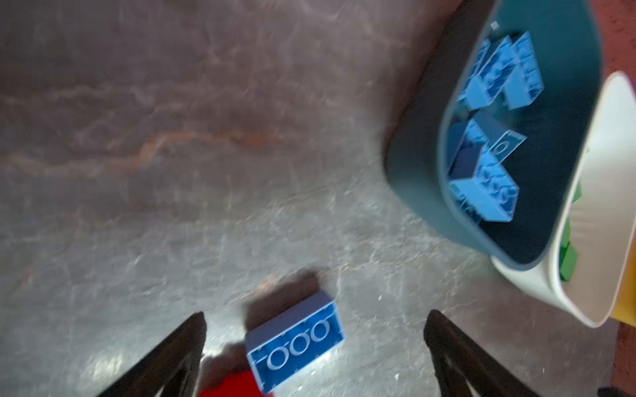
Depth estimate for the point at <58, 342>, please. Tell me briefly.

Somewhere near 12.1 cm.

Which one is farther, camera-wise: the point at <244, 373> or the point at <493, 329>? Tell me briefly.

Looks like the point at <493, 329>.

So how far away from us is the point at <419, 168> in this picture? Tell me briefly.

Roughly 15.7 cm from the viewpoint.

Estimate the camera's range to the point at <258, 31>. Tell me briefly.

It's roughly 15.7 cm from the lens.

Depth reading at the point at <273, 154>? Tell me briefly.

The depth is 16.4 cm.

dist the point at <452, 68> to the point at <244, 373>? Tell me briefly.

About 25.1 cm apart.

